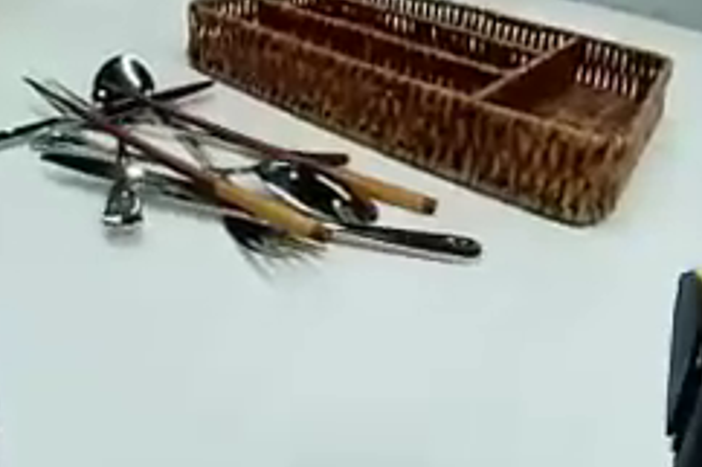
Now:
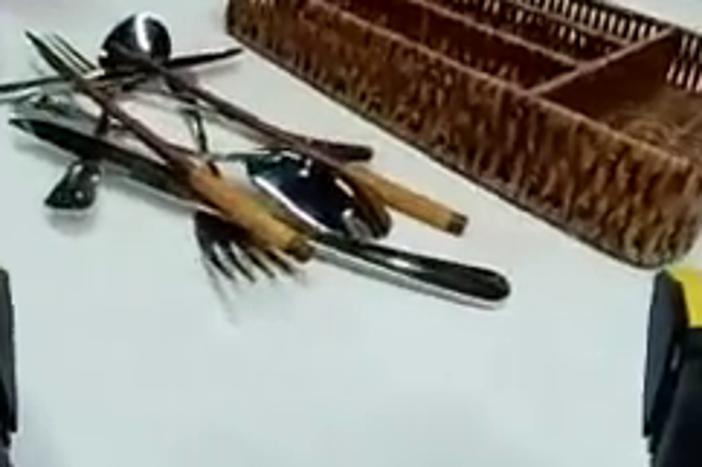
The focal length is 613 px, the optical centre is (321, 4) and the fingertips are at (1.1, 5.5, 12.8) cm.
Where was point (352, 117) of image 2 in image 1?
[318, 131]
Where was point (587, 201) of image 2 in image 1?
[528, 178]
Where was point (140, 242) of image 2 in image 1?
[183, 245]
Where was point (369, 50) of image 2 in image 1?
[331, 74]
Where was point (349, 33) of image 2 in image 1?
[312, 60]
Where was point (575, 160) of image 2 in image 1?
[515, 148]
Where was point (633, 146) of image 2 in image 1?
[561, 130]
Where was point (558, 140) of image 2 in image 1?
[499, 134]
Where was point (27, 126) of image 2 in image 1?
[57, 159]
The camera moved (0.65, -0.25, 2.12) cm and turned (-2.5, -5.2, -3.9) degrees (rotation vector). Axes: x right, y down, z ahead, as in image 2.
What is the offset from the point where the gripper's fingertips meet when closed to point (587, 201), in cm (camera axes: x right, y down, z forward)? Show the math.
In image 1: (528, 178)
Lens distortion: too large to triangulate
Depth ≈ 27.8 cm
Right of the camera ≈ 13.4 cm
Down from the camera ≈ 10.0 cm
From the fingertips = (right, down, depth) - fingertips = (13.4, 10.0, 27.8) - (1.1, 5.5, 12.8) = (12.3, 4.5, 15.0) cm
Would the fingertips close on that exact spot? no
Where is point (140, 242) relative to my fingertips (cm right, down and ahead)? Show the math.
In image 1: (183, 245)
Lens distortion: too large to triangulate
Depth ≈ 23.1 cm
Right of the camera ≈ -7.5 cm
Down from the camera ≈ 9.8 cm
From the fingertips = (right, down, depth) - fingertips = (-7.5, 9.8, 23.1) - (1.1, 5.5, 12.8) = (-8.6, 4.3, 10.3) cm
Would the fingertips close on that exact spot? no
